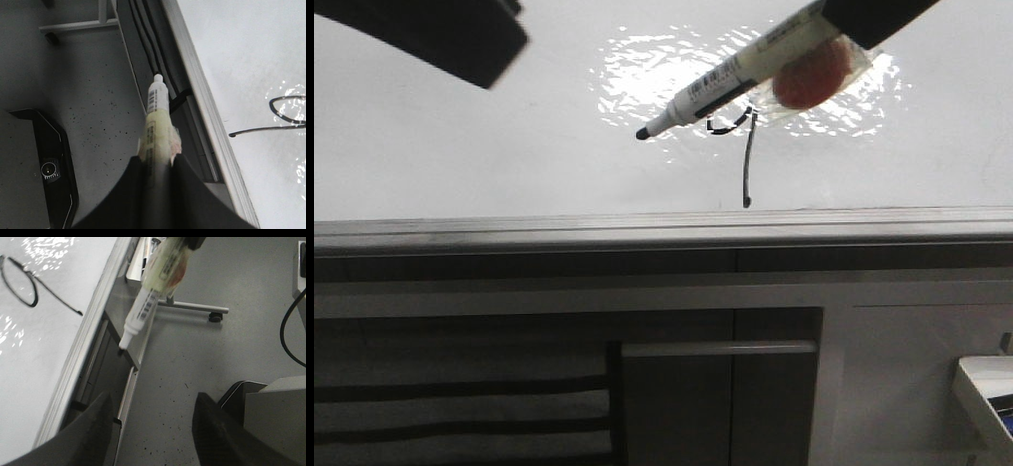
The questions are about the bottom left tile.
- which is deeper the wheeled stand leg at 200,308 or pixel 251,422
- the wheeled stand leg at 200,308
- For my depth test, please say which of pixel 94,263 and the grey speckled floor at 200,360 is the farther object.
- the grey speckled floor at 200,360
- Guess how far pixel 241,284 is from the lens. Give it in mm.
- 1266 millimetres
